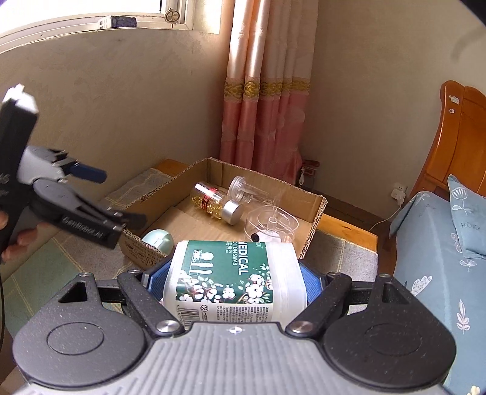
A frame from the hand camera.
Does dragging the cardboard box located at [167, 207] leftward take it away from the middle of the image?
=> yes
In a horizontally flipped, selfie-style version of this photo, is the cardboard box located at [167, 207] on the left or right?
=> right
